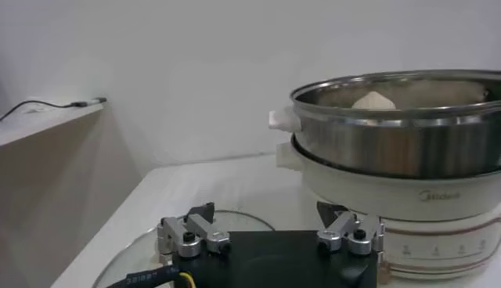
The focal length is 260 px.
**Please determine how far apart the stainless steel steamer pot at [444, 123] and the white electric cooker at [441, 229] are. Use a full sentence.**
Measured in 3D, the distance from the stainless steel steamer pot at [444, 123] to the white electric cooker at [441, 229] is 120 millimetres.

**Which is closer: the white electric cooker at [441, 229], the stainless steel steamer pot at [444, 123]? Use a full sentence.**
Depth-wise, of the white electric cooker at [441, 229] and the stainless steel steamer pot at [444, 123], the nearer is the stainless steel steamer pot.

